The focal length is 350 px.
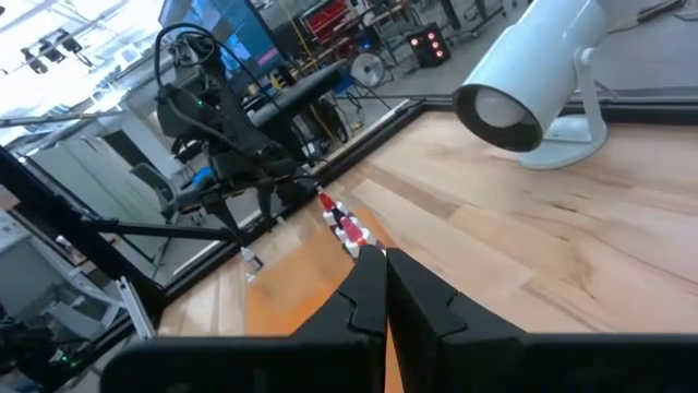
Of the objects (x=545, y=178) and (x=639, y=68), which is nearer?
(x=545, y=178)

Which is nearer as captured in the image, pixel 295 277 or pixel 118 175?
pixel 295 277

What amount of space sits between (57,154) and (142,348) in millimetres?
4812

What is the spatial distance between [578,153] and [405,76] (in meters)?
4.870

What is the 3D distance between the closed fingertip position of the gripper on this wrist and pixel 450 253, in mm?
313

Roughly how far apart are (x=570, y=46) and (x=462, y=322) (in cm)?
40.1

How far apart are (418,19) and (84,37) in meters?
4.253

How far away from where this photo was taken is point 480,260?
0.371 m

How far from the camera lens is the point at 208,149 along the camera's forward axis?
51.2cm

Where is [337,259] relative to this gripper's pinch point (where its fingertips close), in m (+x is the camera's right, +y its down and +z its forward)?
(-0.030, 0.070, 0.412)

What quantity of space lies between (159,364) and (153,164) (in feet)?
18.004

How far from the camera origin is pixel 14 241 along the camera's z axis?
192.6 centimetres

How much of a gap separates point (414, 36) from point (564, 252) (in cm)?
463.0

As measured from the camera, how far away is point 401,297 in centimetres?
8.1

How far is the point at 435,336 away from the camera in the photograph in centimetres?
6.0

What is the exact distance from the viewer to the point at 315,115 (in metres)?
2.001

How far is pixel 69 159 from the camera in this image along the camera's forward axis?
379.2 centimetres

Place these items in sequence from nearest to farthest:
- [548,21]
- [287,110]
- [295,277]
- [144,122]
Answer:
[548,21] < [295,277] < [287,110] < [144,122]

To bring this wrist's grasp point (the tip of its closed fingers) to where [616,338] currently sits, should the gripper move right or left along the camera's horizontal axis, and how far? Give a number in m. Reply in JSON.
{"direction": "right", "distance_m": 0.016}

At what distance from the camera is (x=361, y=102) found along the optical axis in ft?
15.750

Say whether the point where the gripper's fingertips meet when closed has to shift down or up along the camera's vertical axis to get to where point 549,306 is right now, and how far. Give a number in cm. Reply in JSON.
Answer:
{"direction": "down", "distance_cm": 6.9}

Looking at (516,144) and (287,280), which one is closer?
(516,144)

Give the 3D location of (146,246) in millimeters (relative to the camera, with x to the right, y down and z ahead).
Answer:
(-2129, 490, 3680)

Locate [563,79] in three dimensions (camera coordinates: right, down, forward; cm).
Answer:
(21.7, -12.2, 35.9)

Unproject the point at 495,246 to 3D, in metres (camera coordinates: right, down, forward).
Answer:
(0.153, 0.050, 0.373)

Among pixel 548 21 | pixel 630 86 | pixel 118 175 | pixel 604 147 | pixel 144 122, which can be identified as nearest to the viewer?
pixel 548 21

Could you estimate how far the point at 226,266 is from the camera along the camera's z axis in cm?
73.6
